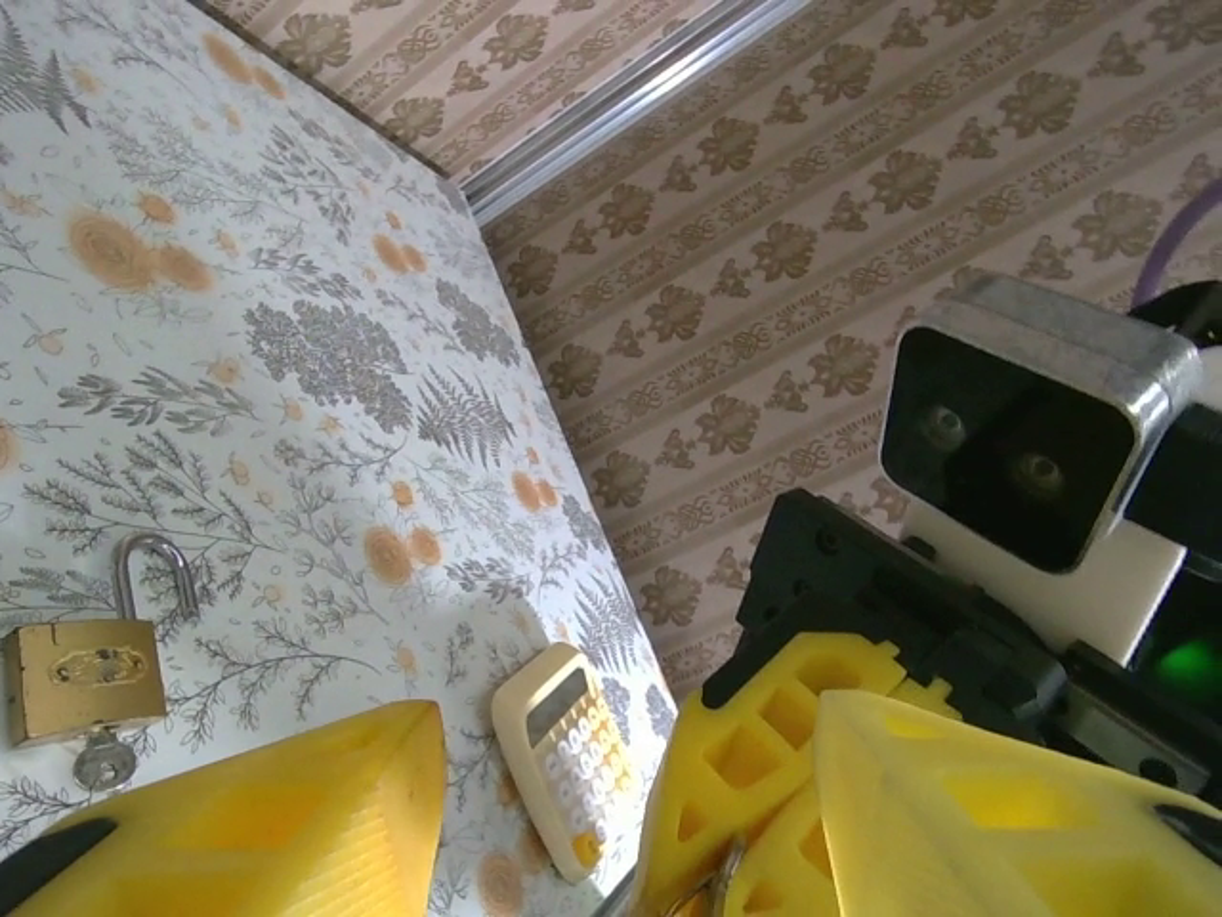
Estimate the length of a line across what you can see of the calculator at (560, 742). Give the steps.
Real span ≈ 12.6 cm
Endpoints: (528, 663), (602, 845)
Apparent span = √((602 − 528)² + (845 − 663)²) = 196 px
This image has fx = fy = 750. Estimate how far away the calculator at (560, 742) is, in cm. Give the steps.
Distance from the camera = focal length × real span / apparent span = 750 × 12.6 / 196 = 48.2 cm
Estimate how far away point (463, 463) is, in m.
0.60
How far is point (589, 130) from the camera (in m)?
0.87
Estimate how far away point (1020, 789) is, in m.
0.07
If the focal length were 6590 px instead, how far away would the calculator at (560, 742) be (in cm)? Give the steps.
Distance from the camera = focal length × real span / apparent span = 6590 × 12.6 / 196 = 423.6 cm
